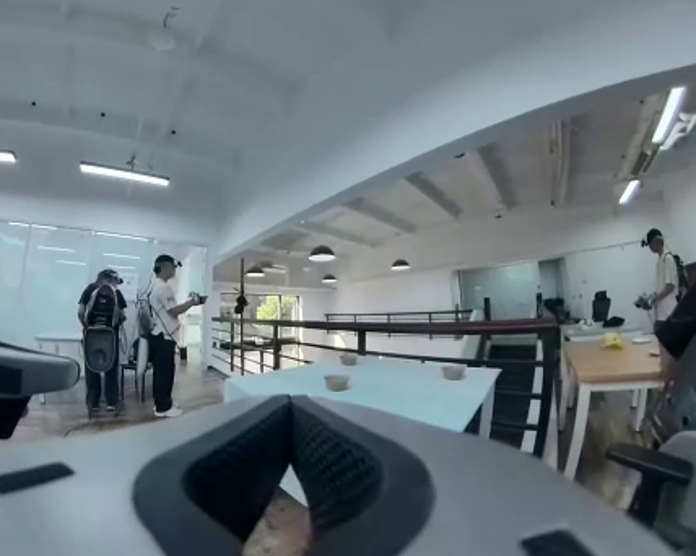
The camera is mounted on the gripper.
From the camera, how far is the point at 285,373? Round it. Tell me briefly. About 1.3 metres from the camera.
Which one is less deep in the scene, the point at 171,169 or the point at 452,332? Tell me briefly. The point at 452,332 is closest.
Estimate the camera's range to the point at 249,103. Round it. Tell me briefly. Estimated at 2.7 metres.
What's the 3D distance the point at 226,145 to the point at 132,72? Round it. Tell me briefly. ~1.8 metres
Report the depth value at the point at 226,145. Round it. Tell me briefly. The depth is 3.3 metres.
